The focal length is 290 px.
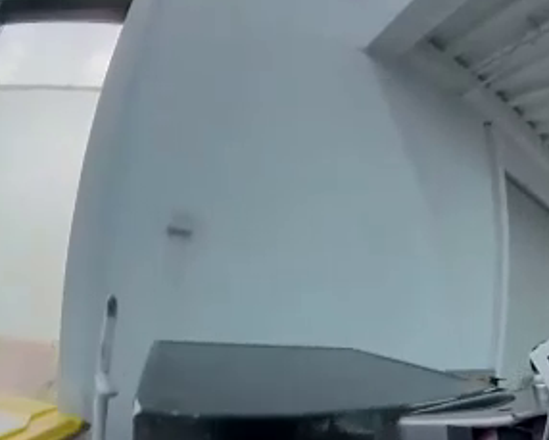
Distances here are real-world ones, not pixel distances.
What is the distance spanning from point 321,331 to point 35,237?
1424 millimetres

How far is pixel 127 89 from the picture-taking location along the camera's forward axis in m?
1.14

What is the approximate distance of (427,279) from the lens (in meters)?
1.50

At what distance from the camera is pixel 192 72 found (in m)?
1.27

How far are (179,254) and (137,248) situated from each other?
157 millimetres

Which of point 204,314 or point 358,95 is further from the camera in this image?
point 358,95

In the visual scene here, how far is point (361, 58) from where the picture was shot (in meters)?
1.72

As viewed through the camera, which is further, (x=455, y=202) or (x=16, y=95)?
(x=455, y=202)

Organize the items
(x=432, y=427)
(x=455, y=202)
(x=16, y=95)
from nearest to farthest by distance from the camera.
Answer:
(x=432, y=427) → (x=16, y=95) → (x=455, y=202)

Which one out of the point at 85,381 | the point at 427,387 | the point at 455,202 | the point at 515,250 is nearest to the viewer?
the point at 427,387

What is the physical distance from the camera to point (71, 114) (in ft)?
4.55

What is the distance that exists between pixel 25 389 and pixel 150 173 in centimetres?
115.6

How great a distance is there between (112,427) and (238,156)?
117.5 cm

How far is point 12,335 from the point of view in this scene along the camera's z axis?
0.99 m

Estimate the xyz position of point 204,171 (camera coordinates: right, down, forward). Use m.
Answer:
(-0.273, -0.197, 1.167)

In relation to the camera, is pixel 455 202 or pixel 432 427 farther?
pixel 455 202

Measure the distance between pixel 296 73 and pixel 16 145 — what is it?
4.799 feet

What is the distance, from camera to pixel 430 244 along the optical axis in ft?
5.14

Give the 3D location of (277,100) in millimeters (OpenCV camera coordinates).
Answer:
(17, -557, 1389)

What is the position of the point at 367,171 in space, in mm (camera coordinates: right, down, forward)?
(464, -252, 1491)

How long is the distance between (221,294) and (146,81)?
95.0cm

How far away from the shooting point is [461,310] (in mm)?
1575

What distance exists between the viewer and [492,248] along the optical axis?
6.090ft
